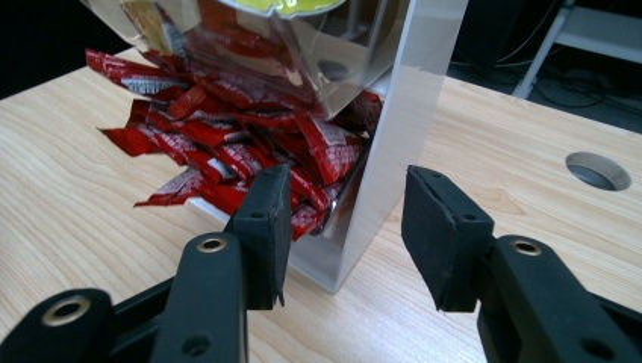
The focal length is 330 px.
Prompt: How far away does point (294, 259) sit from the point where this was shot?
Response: 22.3 cm

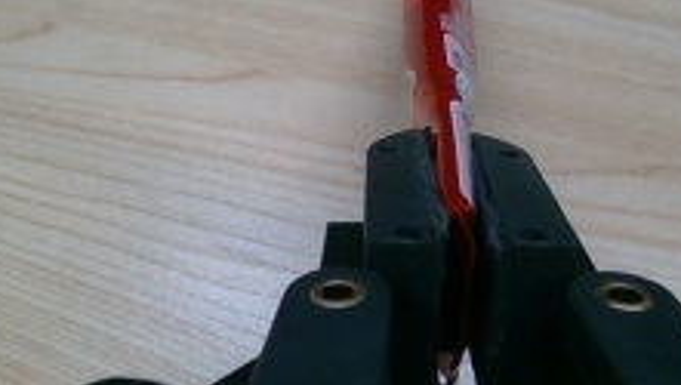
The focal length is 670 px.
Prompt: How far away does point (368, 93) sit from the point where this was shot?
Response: 17.9 cm

